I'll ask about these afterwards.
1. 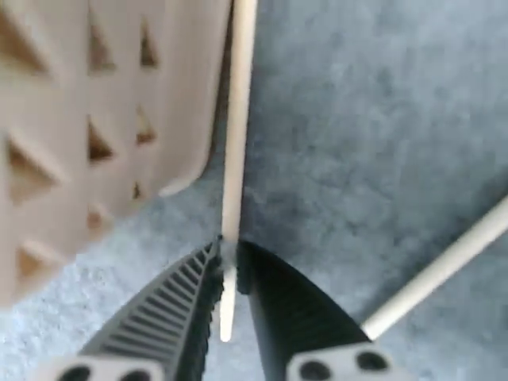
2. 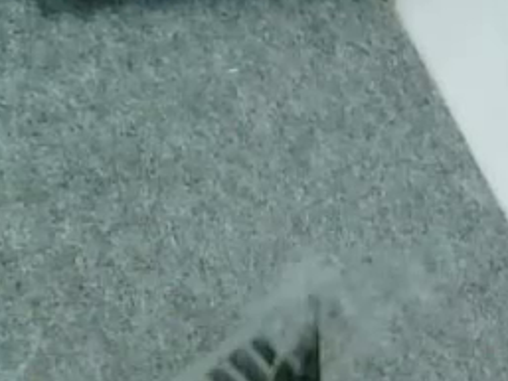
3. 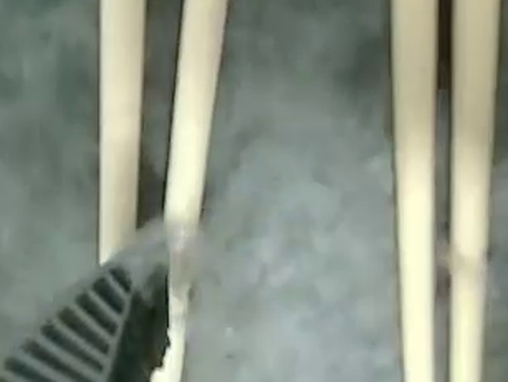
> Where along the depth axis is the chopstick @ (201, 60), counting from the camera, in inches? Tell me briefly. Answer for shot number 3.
Somewhere near 4.3 in.
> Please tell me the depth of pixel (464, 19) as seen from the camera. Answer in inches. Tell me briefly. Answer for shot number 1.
Its depth is about 3.4 in.
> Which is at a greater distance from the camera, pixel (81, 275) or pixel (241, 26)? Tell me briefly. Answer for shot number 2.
pixel (241, 26)
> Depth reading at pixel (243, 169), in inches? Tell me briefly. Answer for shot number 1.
About 4.6 in.
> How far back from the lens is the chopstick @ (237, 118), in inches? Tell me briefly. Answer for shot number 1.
Roughly 4.3 in.
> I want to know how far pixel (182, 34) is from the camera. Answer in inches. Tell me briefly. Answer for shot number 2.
It's about 16.5 in away.
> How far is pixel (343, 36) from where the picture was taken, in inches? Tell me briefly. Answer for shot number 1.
Around 3.8 in.
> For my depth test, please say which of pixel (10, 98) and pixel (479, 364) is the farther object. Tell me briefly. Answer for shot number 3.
Pixel (479, 364).
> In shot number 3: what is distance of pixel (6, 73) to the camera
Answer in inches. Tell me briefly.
Maybe 4.3 in.
